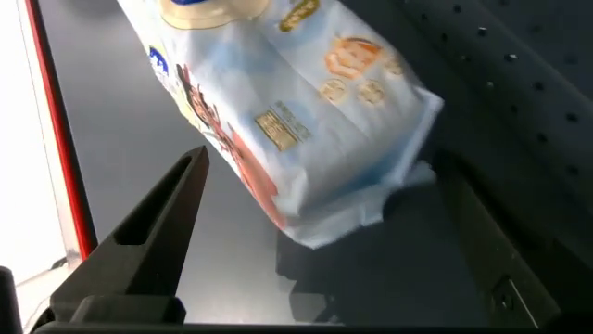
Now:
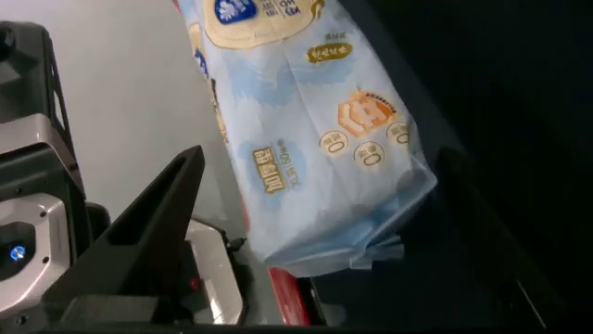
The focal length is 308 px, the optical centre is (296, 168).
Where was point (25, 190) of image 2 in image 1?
out of view
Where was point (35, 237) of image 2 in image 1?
out of view
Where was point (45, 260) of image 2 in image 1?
out of view
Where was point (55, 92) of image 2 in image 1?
out of view
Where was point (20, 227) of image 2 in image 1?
out of view
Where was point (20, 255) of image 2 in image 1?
out of view
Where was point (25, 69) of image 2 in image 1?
out of view
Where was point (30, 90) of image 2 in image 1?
out of view
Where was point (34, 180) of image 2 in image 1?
out of view
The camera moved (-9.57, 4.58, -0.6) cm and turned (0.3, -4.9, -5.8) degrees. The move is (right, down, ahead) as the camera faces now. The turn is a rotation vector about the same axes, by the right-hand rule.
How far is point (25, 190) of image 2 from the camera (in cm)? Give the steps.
In image 1: out of view, so can't triangulate
Depth by eye ~ 38.3 cm
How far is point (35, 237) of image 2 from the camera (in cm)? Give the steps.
In image 1: out of view, so can't triangulate
Depth by eye ~ 34.7 cm
